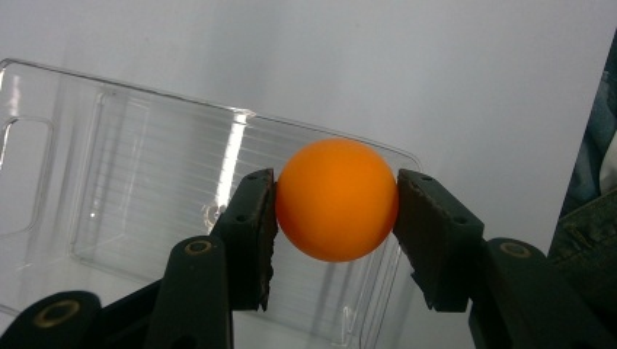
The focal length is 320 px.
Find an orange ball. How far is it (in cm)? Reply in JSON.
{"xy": [336, 192], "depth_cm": 8.0}
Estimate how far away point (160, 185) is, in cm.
26.5
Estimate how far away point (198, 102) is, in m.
0.256
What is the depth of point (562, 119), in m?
0.223
